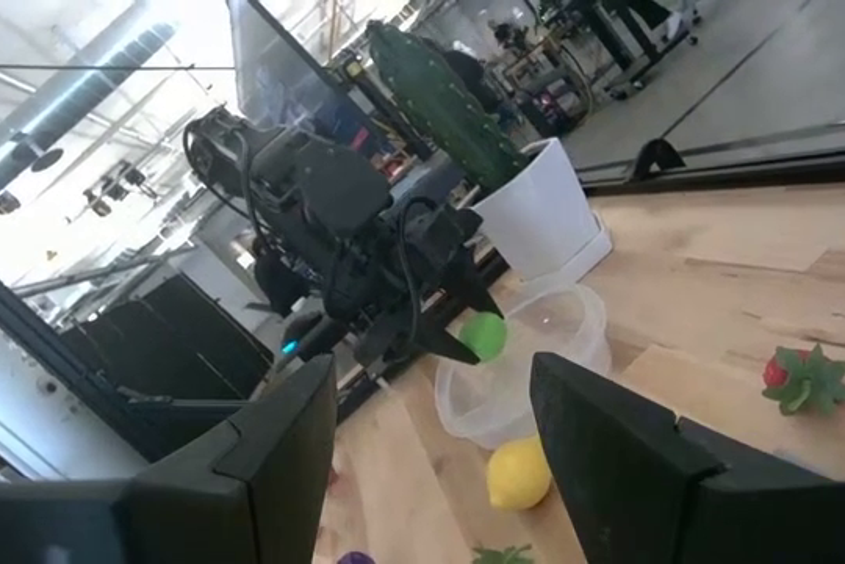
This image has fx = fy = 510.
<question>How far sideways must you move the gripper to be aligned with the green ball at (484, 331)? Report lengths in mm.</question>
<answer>78 mm right.</answer>
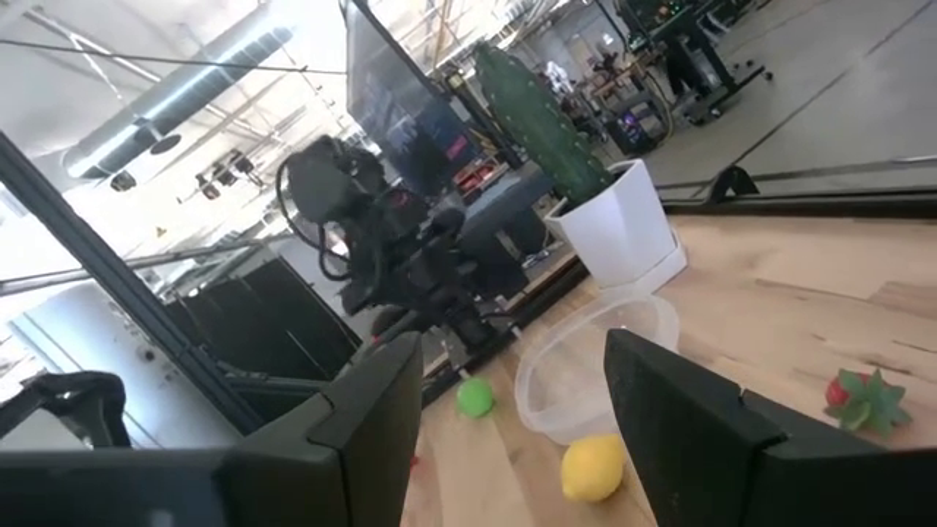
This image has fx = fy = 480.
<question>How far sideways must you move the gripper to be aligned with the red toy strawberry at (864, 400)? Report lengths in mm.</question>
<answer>207 mm right.</answer>
